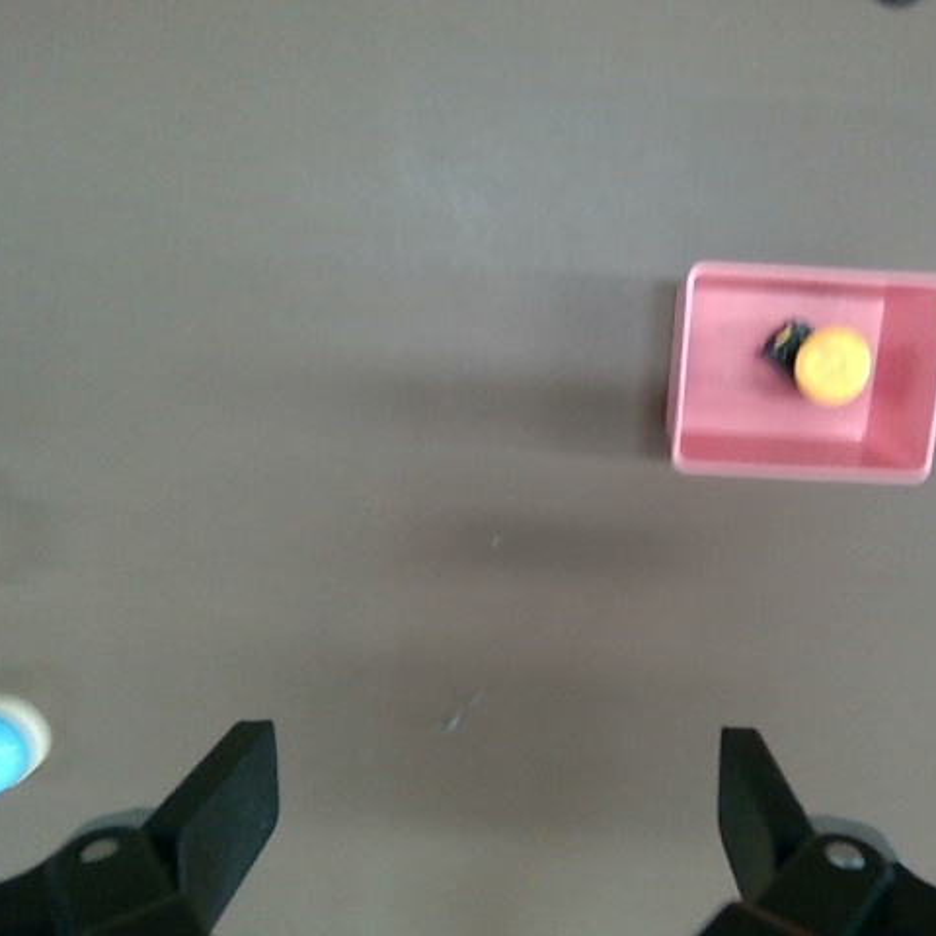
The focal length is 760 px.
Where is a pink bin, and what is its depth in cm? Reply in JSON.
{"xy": [738, 418], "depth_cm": 47.7}
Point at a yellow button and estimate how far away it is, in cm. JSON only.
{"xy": [833, 359], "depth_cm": 38.9}
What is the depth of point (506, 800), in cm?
53.8
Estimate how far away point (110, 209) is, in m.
0.441
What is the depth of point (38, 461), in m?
0.474
